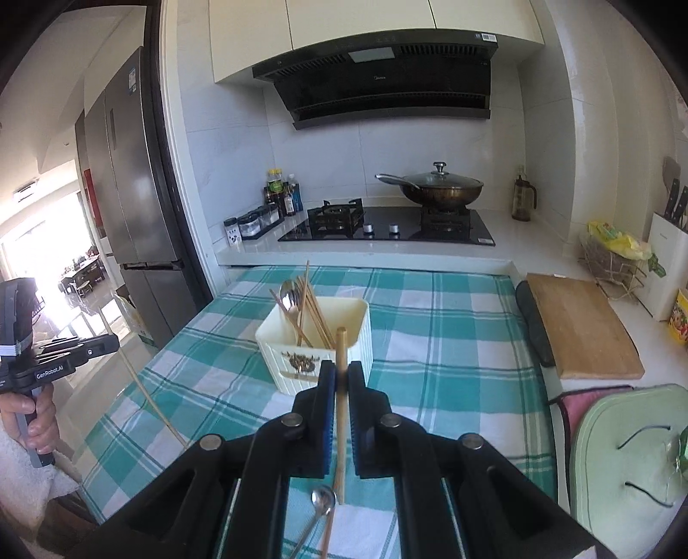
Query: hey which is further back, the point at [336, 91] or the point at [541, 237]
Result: the point at [336, 91]
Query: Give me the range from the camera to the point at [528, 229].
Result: approx. 803 millimetres
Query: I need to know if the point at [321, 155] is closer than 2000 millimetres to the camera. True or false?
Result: true
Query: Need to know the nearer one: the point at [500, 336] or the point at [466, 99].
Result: the point at [500, 336]
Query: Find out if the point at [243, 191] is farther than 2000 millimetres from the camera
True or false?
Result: false
